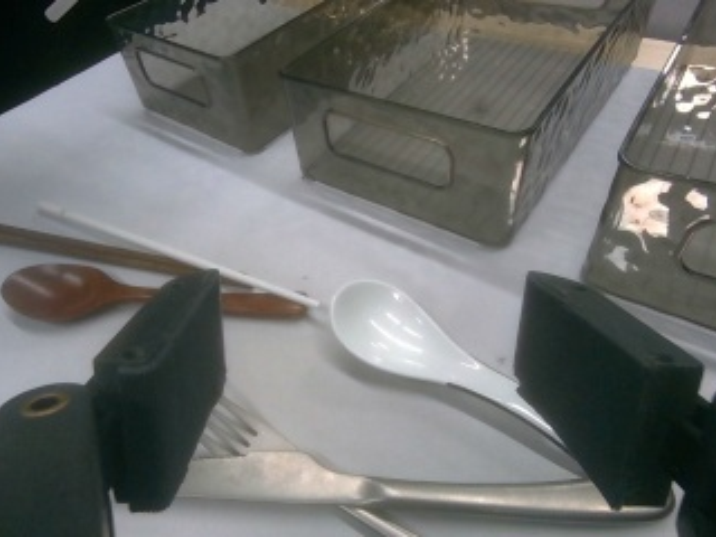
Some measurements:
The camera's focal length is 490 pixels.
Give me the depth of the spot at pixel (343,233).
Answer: 30.1 cm
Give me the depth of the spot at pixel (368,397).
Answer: 22.7 cm
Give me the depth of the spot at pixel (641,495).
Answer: 7.4 cm
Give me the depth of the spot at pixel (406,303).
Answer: 24.2 cm
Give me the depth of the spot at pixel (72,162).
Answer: 38.4 cm
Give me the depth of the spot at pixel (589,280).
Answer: 25.4 cm
